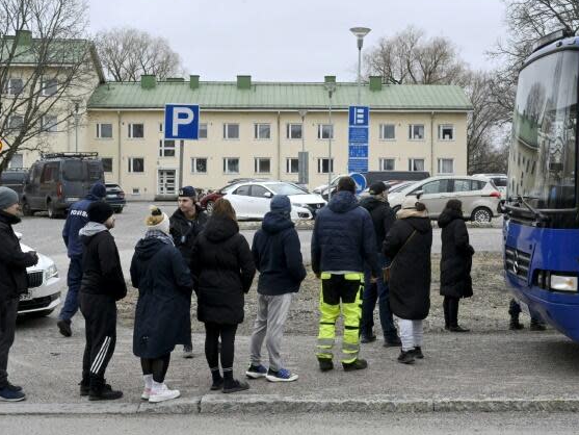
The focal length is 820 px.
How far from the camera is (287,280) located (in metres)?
7.81

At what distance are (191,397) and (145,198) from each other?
5978cm

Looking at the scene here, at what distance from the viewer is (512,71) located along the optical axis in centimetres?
4390

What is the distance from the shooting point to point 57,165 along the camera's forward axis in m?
34.2

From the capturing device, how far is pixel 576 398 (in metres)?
7.06

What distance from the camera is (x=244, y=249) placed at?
7.41 meters

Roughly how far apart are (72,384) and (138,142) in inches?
2390

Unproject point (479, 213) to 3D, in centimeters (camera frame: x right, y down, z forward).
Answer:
(649, -12, 2793)

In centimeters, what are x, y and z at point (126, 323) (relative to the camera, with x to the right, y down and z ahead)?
(-230, 148, 1163)

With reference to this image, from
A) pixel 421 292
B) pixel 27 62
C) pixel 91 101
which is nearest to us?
pixel 421 292

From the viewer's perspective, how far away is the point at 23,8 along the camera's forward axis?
42.2 m

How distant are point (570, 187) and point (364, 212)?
197 centimetres

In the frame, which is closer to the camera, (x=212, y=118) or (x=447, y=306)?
(x=447, y=306)

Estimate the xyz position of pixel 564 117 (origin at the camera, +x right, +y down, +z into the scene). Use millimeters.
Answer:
(2584, -941, 7668)

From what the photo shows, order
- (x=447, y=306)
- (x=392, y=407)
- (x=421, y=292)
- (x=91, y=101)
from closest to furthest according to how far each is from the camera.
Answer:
(x=392, y=407), (x=421, y=292), (x=447, y=306), (x=91, y=101)

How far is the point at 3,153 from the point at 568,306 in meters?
42.4

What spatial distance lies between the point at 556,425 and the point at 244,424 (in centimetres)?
252

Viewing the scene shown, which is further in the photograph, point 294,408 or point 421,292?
point 421,292

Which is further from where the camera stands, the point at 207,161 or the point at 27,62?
the point at 207,161

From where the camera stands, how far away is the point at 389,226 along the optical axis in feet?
31.4

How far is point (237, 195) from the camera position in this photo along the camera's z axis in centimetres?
3000

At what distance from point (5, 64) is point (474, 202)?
27.5m

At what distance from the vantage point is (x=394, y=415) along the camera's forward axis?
694 cm
